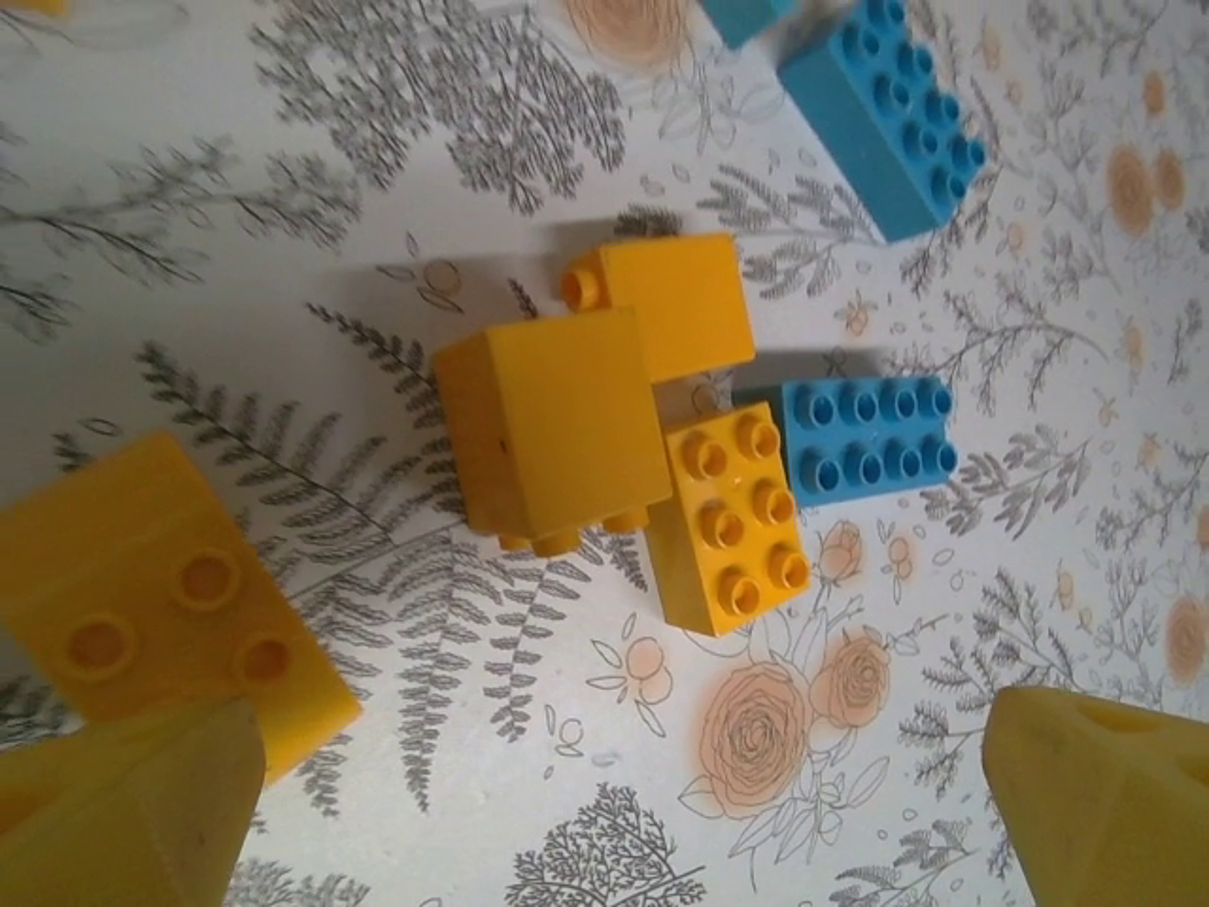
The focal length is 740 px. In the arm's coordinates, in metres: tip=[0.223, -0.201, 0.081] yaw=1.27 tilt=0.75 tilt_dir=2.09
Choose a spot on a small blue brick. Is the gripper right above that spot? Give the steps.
Small blue brick: at (866, 435)
Spot straight below the gripper: (442, 642)
Gap right in the picture ≈ 0.107 m
Gap up in the picture ≈ 0.046 m
Picture right, in the arm's axes = (cos(yaw), sin(yaw)) = (cos(1.27), sin(1.27)) = (0.296, 0.955)
Picture up, in the arm's axes = (-sin(yaw), cos(yaw)) = (-0.955, 0.296)
Move = gap right × picture right + gap up × picture up = 0.107 × (0.296, 0.955) + 0.046 × (-0.955, 0.296) = (-0.012, 0.116) m
Goal = tip + move = (0.223, -0.201) + (-0.012, 0.116) = (0.211, -0.085) m
Length of the move = √((-0.012)² + 0.116²) = 0.117 m
Lined up (within 0.02 m)? 0.117 ≥ 0.02, so no
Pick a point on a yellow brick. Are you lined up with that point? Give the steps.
Yellow brick: at (682, 284)
Spot straight below the gripper: (442, 642)
Gap right in the picture ≈ 0.049 m
Gap up in the picture ≈ 0.078 m
Picture right, in the arm's axes = (cos(yaw), sin(yaw)) = (cos(1.27), sin(1.27)) = (0.296, 0.955)
Picture up, in the arm's axes = (-sin(yaw), cos(yaw)) = (-0.955, 0.296)
Move = gap right × picture right + gap up × picture up = 0.049 × (0.296, 0.955) + 0.078 × (-0.955, 0.296) = (-0.060, 0.070) m
Goal = tip + move = (0.223, -0.201) + (-0.060, 0.070) = (0.163, -0.131) m
Length of the move = √((-0.060)² + 0.070²) = 0.092 m
Lined up (within 0.02 m)? 0.092 ≥ 0.02, so no
